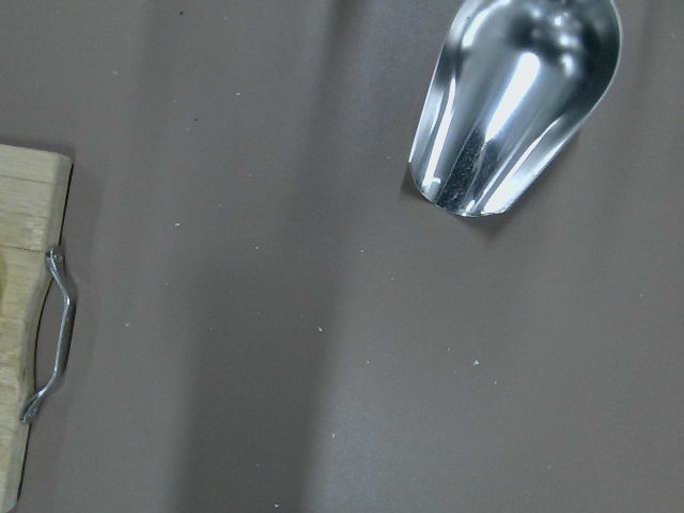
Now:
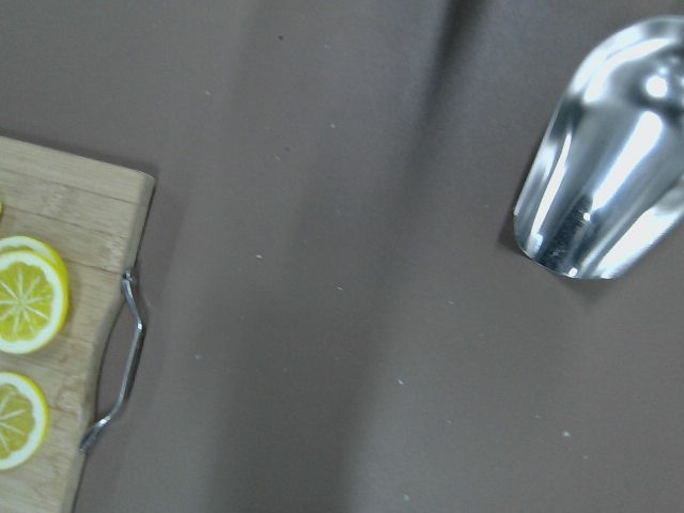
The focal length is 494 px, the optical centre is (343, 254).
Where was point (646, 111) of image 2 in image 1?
[525, 51]
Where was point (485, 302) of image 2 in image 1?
[394, 248]
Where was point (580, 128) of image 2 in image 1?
[463, 72]
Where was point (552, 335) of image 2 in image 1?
[458, 273]
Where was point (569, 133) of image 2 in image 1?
[453, 77]
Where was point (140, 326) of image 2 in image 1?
[68, 300]
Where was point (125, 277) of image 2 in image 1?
[49, 254]
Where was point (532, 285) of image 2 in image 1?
[437, 228]
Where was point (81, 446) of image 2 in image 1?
[22, 417]
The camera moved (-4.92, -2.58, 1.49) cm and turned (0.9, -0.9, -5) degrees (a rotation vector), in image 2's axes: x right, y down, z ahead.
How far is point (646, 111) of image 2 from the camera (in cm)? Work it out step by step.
In image 1: (525, 51)
Lens distortion: small
With the camera's turn undone = (525, 51) rotated by (-0.9, 0.9, 5) degrees = (549, 76)
Shift in x = 549 − 646 = -97 px
Pixels from centre = 549 − 343 = 206 px
Depth = (focal length × move right − pixels from centre × move ahead) ÷ shift = (494 × (-4.92) − 206 × 1.49) ÷ (-97) = (-2430.48 − 306.94) ÷ (-97) = -2737.42 ÷ (-97) = 28.2 cm
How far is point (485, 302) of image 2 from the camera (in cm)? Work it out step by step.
In image 1: (394, 248)
Lens distortion: small
With the camera's turn undone = (394, 248) rotated by (-0.9, 0.9, 5) degrees = (402, 261)
Shift in x = 402 − 485 = -83 px
Pixels from centre = 402 − 343 = 59 px
Depth = (focal length × move right − pixels from centre × move ahead) ÷ shift = (494 × (-4.92) − 59 × 1.49) ÷ (-83) = (-2430.48 − 87.91) ÷ (-83) = -2518.39 ÷ (-83) = 30.3 cm
